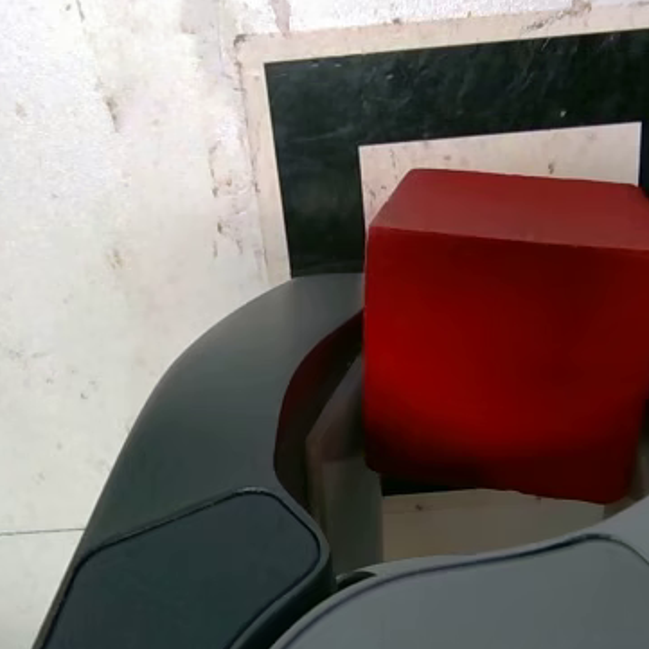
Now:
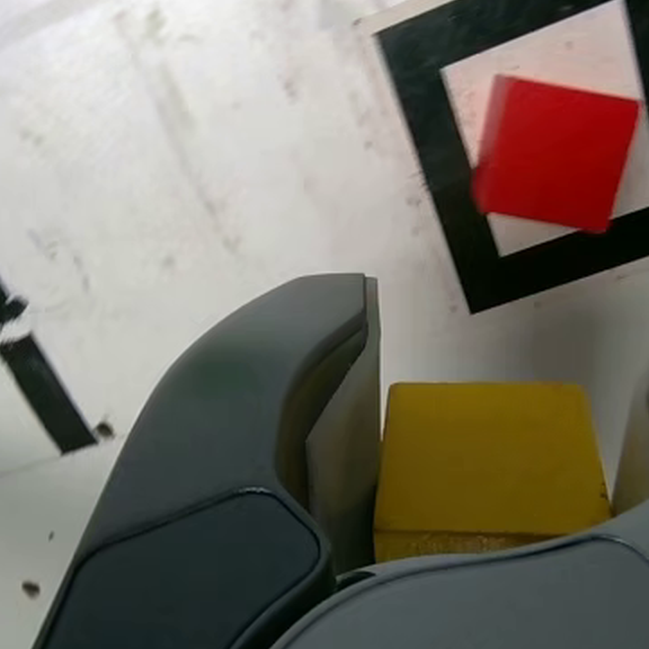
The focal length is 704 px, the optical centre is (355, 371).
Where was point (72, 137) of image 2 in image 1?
out of view
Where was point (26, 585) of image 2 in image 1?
out of view
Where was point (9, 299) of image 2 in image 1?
out of view
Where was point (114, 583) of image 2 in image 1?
on the gripper
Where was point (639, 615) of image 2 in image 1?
on the gripper
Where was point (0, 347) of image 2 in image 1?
out of view
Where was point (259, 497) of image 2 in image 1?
on the gripper
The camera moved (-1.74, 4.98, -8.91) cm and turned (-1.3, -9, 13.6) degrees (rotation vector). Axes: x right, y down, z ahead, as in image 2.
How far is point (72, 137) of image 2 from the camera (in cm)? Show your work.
Same point in image 1: out of view, so can't triangulate
Depth ≈ 25.6 cm
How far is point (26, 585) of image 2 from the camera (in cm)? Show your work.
Same point in image 1: out of view, so can't triangulate
Depth ≈ 34.7 cm
